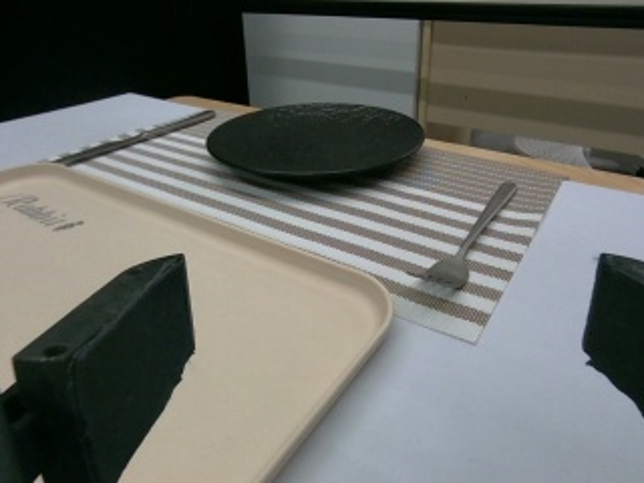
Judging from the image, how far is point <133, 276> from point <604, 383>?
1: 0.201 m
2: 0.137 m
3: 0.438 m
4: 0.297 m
1
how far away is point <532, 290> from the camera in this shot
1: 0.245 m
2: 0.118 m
1
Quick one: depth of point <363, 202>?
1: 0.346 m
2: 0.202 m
1
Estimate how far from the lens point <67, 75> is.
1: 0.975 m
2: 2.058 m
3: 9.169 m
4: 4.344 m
1
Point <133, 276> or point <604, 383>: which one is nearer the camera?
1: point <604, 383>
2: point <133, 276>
2
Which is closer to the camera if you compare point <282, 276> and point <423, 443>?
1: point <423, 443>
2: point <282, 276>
1
